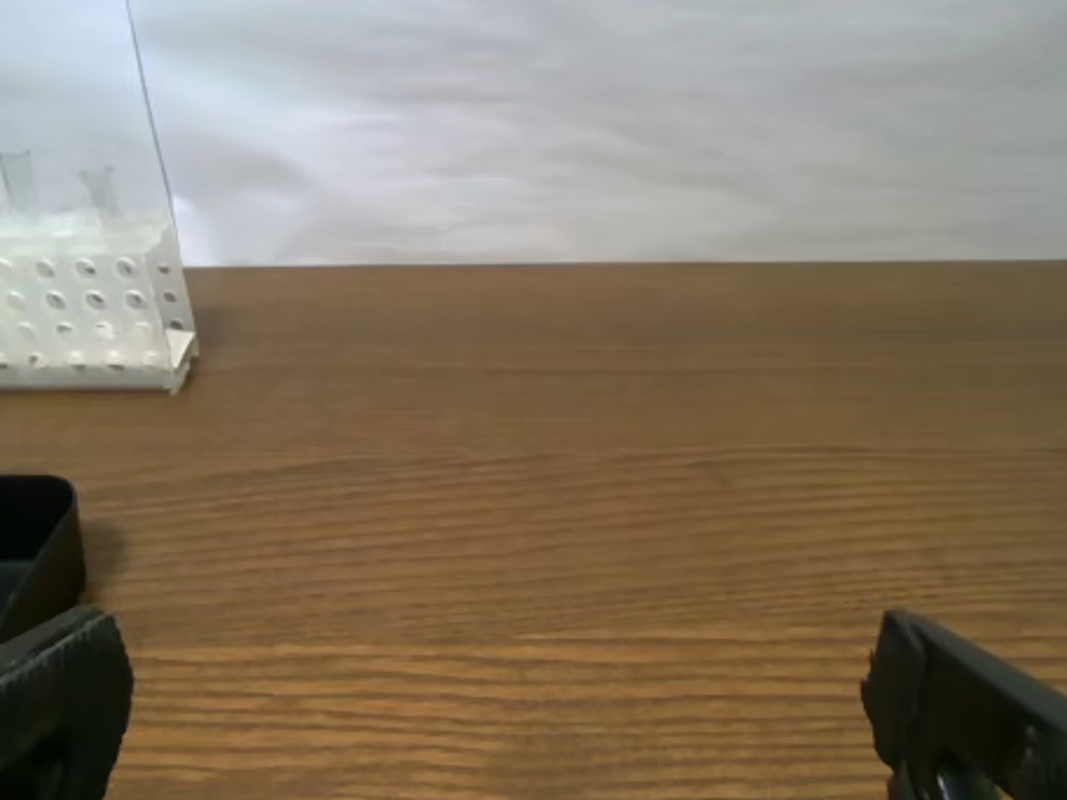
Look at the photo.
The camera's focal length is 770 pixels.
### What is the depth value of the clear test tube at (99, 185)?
56 cm

